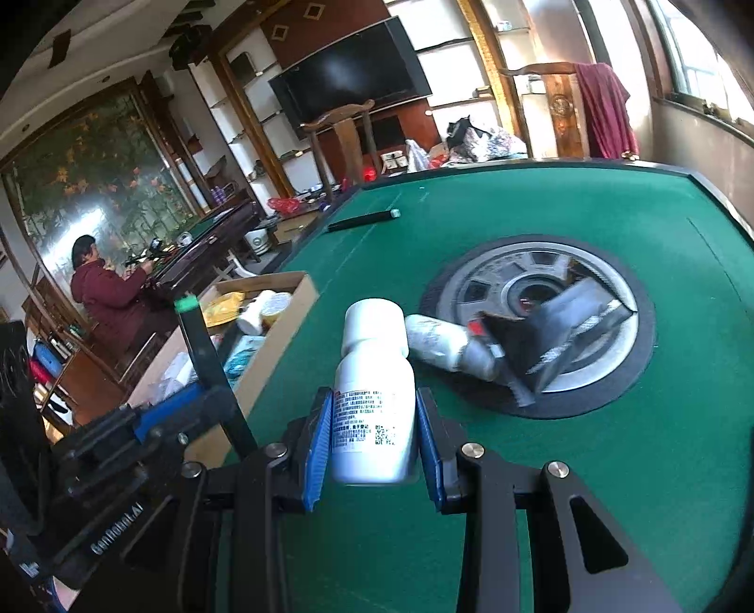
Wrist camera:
Query: How long would a straight line from the dark packet @ (556, 330) to the box @ (278, 349) be? [centimeters]
Result: 26.5 centimetres
Query: Looking at the white pill bottle @ (375, 392), how wide is it? [centimeters]
Result: 3.2 centimetres
